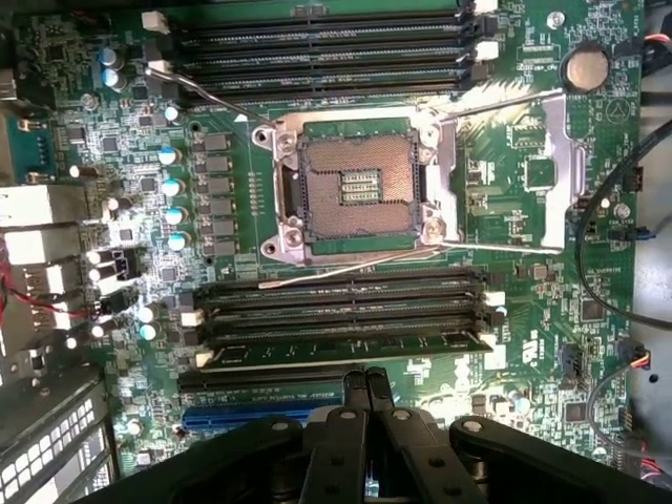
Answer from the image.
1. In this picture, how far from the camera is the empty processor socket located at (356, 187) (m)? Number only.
0.206
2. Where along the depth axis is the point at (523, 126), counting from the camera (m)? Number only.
0.204
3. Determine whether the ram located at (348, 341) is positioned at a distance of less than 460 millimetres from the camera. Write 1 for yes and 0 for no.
1
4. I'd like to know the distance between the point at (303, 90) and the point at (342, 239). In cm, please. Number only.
7.4
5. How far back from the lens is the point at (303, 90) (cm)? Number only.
19.7
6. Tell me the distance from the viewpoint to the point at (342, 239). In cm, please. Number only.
21.0
